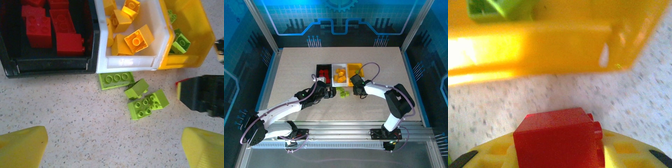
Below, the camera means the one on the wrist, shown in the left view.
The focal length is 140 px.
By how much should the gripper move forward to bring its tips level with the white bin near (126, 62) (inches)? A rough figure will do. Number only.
6
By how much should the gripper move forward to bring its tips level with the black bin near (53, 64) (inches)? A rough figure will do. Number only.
4
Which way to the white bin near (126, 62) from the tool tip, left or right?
right
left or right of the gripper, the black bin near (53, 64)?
left
